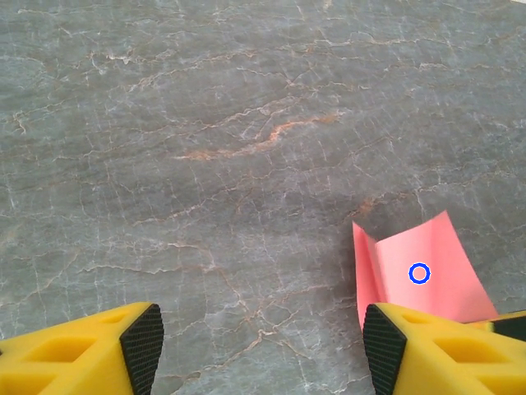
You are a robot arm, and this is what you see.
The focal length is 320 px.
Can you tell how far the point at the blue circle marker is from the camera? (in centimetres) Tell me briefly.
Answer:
Depth: 28.4 cm.
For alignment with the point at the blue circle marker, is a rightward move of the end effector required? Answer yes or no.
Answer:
yes
